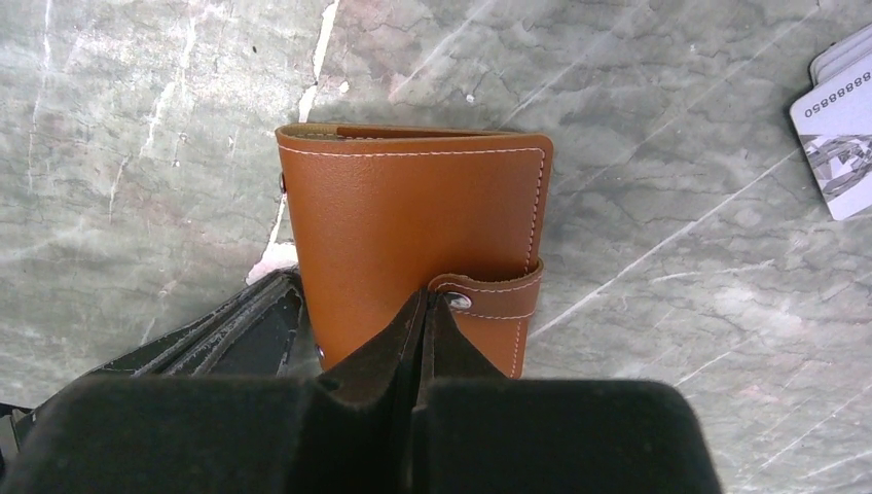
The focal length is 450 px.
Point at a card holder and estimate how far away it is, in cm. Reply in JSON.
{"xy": [415, 201], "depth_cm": 12.9}
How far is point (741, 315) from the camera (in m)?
0.186
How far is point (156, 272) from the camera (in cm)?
16.2
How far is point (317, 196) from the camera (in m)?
0.129
